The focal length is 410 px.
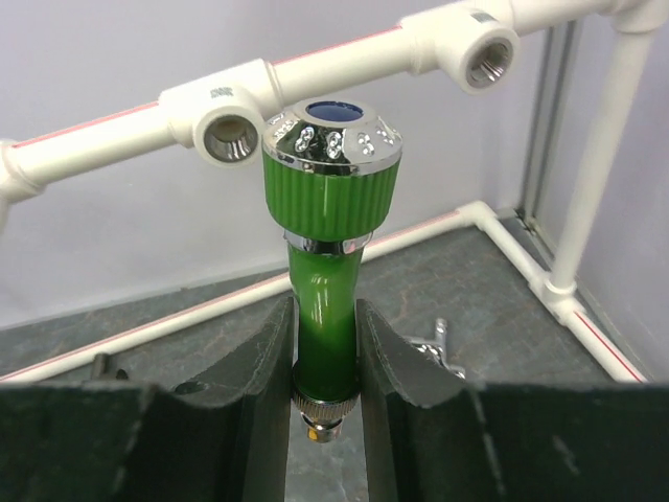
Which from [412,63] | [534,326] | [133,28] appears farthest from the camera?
[534,326]

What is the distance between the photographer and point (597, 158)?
350mm

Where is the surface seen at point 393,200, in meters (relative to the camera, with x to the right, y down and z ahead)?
(0.097, -0.082, 0.649)

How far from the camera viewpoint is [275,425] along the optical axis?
8.6 cm

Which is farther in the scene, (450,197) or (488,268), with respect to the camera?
(450,197)

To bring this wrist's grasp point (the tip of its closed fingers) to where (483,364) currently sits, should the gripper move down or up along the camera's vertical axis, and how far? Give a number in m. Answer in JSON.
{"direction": "down", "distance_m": 0.115}

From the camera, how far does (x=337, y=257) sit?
0.369 feet

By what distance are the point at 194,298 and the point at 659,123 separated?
0.640 m

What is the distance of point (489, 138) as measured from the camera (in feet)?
1.940

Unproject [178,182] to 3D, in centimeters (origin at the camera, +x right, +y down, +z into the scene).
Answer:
(-22.0, -9.9, 58.0)

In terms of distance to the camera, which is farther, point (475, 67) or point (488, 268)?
point (488, 268)

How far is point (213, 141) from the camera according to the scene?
0.214 metres

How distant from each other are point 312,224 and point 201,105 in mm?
140

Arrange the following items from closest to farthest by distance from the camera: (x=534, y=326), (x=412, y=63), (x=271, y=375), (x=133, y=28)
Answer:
(x=271, y=375)
(x=412, y=63)
(x=133, y=28)
(x=534, y=326)

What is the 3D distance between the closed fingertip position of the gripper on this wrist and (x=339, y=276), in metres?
0.036

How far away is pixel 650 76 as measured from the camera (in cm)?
38.5

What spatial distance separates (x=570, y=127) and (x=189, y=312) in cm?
59.3

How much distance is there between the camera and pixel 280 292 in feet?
2.082

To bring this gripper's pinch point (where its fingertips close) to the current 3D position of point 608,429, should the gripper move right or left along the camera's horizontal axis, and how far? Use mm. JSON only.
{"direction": "right", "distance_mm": 23}

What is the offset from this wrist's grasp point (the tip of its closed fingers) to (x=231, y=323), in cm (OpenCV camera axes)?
(-15.0, 8.7, 46.5)

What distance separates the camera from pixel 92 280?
687 millimetres

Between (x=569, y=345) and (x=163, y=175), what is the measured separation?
57.3 centimetres

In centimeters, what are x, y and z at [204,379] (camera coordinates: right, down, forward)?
(-2.5, 2.5, 8.1)

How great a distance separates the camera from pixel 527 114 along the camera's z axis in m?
0.570

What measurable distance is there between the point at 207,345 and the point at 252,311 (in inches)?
3.21

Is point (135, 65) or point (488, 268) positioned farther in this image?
point (488, 268)

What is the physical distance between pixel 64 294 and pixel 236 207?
14.14 inches
